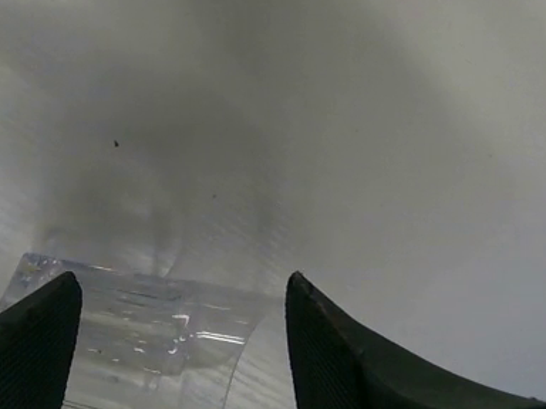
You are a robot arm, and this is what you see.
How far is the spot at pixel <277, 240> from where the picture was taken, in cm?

21.2 cm

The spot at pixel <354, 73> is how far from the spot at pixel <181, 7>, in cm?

6.1 cm

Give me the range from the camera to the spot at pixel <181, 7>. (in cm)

16.5 cm

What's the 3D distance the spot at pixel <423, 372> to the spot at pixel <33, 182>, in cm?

14.1 cm

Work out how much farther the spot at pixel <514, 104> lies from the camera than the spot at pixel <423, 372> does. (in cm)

12.4 cm

